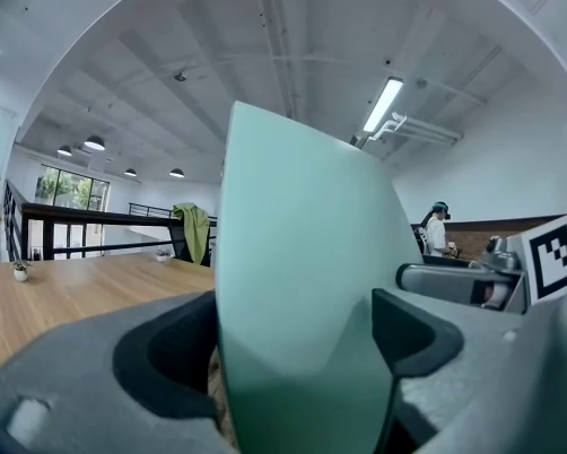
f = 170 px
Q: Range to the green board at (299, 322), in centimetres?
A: I'd say 8.9 cm.
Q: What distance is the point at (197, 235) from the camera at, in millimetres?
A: 1623 mm, roughly.
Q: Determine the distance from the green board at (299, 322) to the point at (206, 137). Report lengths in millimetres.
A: Somewhere around 6244 mm.
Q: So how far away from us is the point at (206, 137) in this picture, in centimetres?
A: It's roughly 493.3 cm from the lens.
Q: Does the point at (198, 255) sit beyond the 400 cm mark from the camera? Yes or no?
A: no
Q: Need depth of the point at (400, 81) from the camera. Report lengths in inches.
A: Roughly 47.3 in.
